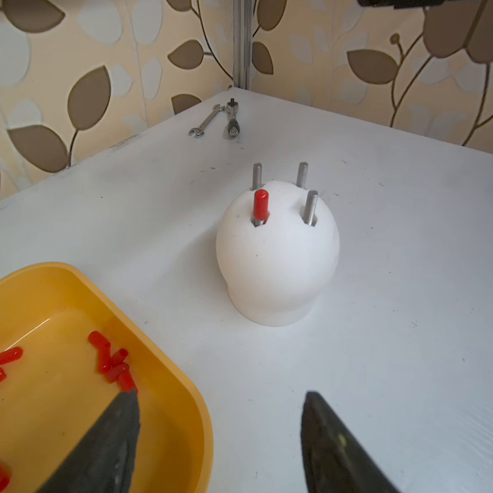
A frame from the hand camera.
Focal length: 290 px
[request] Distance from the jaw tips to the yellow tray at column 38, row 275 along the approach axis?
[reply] Around 176 millimeters.
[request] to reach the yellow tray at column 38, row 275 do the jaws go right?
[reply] Nope.
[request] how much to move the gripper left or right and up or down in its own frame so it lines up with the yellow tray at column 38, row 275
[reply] Left by 176 millimeters; down by 67 millimeters.
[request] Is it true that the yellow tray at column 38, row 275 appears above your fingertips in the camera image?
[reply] Yep.
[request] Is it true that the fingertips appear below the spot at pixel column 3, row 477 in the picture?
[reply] Nope.
